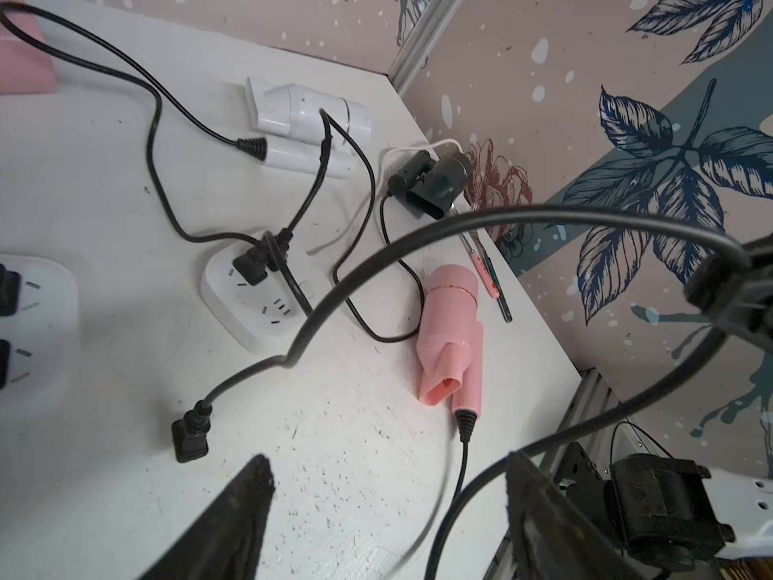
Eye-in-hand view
[request] Give the horizontal offset in the image from the fingertips to the white power strip seen at column 261, row 315. (in cm) Round it.
[reply] left by 11
[request] From the jaws, how far left or right is the black plug seen at column 191, row 427 (cm)? Round it.
[reply] left by 13
[request] Tool tip moves 29 cm along its heading. Still short of the white power strip seen at column 261, row 315 afterwards? Yes or no?
[reply] No.
